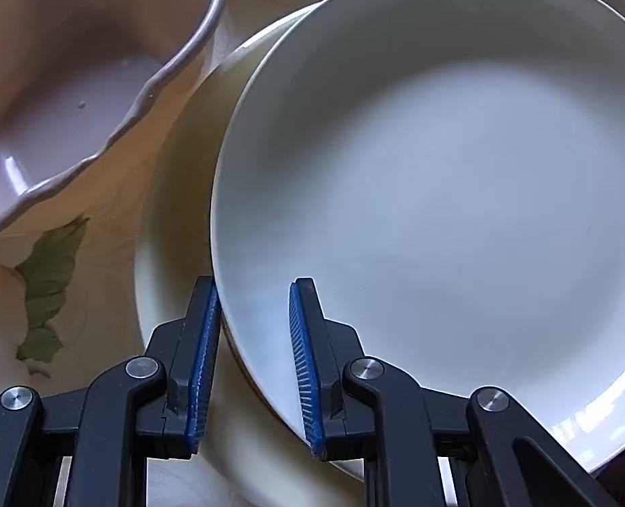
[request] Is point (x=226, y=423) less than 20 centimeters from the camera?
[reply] yes
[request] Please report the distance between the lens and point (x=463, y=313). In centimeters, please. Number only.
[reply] 13.9
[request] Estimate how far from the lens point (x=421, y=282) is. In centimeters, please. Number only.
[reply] 14.2
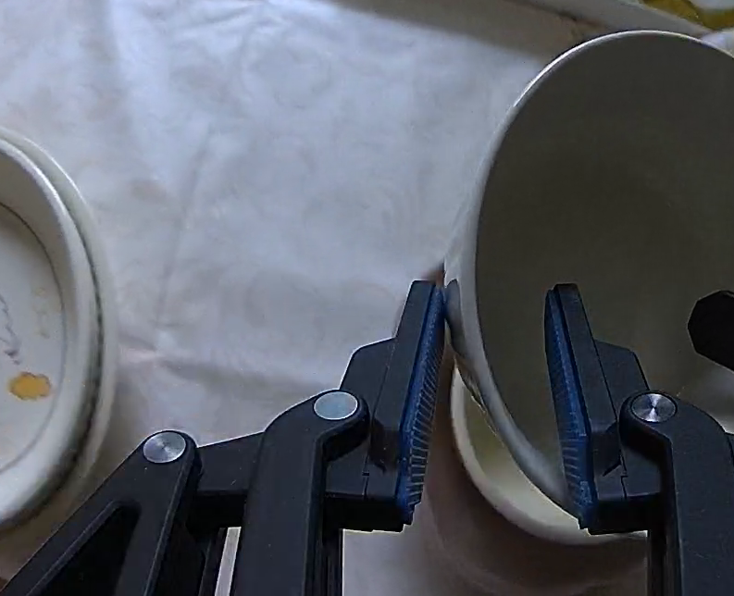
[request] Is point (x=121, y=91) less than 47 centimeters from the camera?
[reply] yes
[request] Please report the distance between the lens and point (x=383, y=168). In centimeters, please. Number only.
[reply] 29.3
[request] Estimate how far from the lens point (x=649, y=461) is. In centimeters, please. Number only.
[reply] 7.2
